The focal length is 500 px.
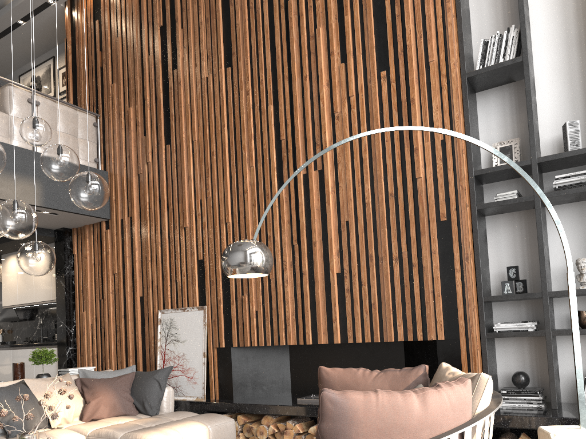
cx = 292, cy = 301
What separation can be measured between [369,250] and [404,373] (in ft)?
4.79

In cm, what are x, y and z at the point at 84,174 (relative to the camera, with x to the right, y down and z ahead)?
(-126, -77, 304)

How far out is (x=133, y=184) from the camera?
19.6 feet

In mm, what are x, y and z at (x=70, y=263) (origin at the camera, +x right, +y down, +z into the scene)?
(-2931, -490, 6604)

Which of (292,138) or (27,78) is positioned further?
(27,78)

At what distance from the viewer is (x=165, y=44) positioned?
5793mm

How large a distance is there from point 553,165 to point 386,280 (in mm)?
1553

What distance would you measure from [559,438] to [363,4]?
3876mm

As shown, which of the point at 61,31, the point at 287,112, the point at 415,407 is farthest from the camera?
the point at 61,31

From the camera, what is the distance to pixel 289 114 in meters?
4.81

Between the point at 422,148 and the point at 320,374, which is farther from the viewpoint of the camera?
the point at 422,148

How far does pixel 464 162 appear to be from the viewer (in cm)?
404

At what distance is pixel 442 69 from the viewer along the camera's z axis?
4.04m

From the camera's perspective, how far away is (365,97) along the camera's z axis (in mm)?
4417

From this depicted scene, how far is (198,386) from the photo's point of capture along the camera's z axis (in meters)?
5.27

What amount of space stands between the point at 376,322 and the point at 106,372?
115 inches

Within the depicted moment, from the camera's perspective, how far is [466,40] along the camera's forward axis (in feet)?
13.8

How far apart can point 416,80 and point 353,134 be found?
67 centimetres

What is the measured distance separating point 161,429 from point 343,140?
106 inches

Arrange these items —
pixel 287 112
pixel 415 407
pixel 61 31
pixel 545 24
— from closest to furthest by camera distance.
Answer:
pixel 415 407
pixel 545 24
pixel 287 112
pixel 61 31

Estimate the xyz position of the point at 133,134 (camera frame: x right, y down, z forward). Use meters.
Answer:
(-1.93, -2.01, 6.04)

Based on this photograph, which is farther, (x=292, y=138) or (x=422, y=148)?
(x=292, y=138)

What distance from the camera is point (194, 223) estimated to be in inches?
216
